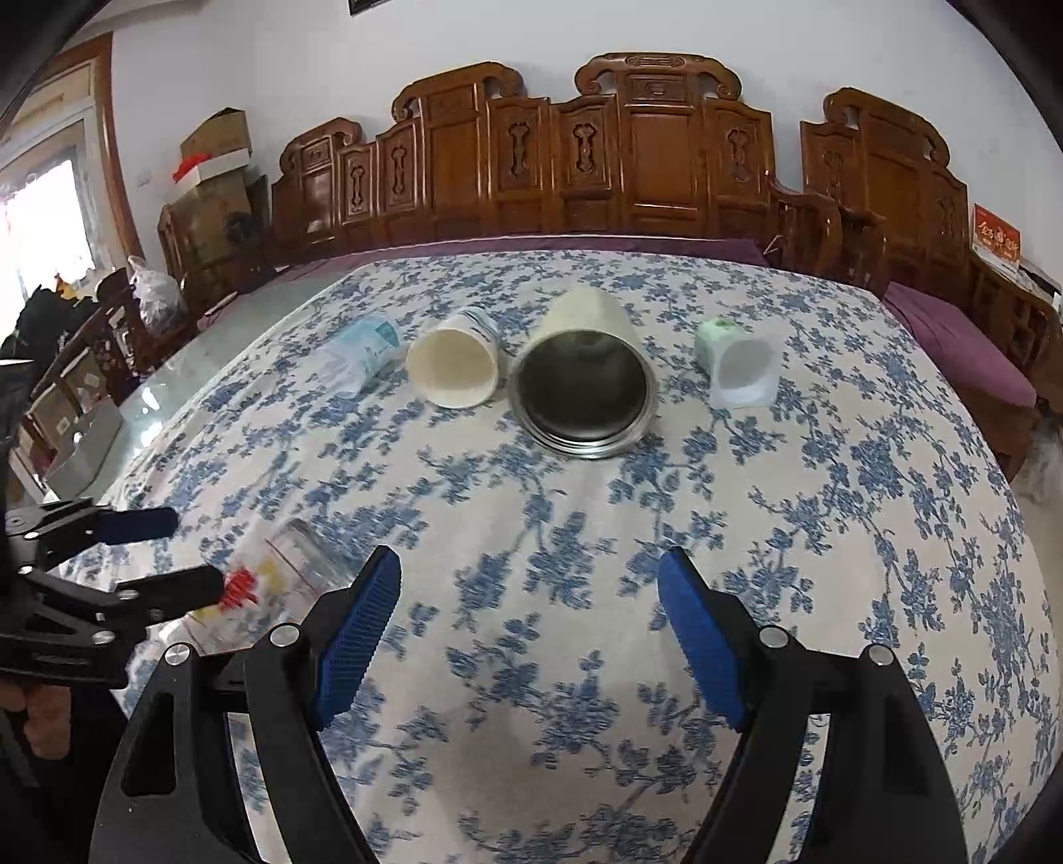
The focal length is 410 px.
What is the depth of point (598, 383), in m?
0.282
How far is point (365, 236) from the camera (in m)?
1.419
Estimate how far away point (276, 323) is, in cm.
60.2
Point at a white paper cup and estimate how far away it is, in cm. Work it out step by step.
Position in the image: (452, 364)
Edge pixels: (436, 326), (483, 402)
Size in the image = √((483 − 436)² + (402 − 326)²) = 89 px
Real size ≈ 7.1 cm
Depth = focal length × real size / size in the image = 410 × 7.1 / 89 = 32.7 cm
